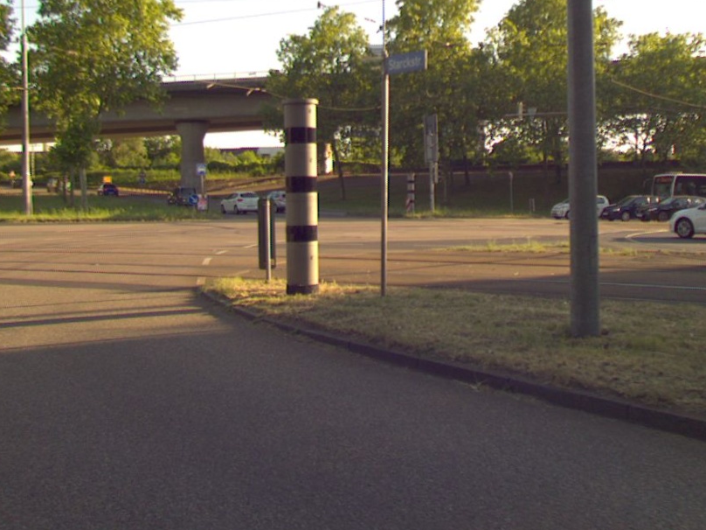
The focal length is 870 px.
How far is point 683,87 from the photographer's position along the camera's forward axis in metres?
75.0

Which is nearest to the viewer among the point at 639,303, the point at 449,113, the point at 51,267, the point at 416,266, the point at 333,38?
the point at 639,303

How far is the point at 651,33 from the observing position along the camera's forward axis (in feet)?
244

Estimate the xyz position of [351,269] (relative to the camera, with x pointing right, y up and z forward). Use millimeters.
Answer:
(-7, -74, 14475)

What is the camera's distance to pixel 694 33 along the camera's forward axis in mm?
75067

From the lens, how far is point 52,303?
11.4 m

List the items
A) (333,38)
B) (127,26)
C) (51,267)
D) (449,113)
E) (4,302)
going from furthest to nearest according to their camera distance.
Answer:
(333,38)
(449,113)
(127,26)
(51,267)
(4,302)

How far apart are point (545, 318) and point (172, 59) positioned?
5368 cm

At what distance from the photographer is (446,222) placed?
43.9 m

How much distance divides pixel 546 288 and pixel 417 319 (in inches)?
166

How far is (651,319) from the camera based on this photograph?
796 cm

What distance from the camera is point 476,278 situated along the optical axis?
42.0 feet

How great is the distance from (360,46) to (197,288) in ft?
226

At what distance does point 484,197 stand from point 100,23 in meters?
33.7

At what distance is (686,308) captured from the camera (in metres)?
8.67

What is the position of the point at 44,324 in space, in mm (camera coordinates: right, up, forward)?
(-3343, -605, 9638)

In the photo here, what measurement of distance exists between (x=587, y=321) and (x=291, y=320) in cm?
304

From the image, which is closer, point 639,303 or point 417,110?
point 639,303

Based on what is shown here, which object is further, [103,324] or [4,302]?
[4,302]

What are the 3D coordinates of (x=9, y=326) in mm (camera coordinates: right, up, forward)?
(-3651, -629, 9478)

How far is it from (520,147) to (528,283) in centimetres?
5267

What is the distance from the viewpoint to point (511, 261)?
1589 cm

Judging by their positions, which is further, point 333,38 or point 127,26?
point 333,38
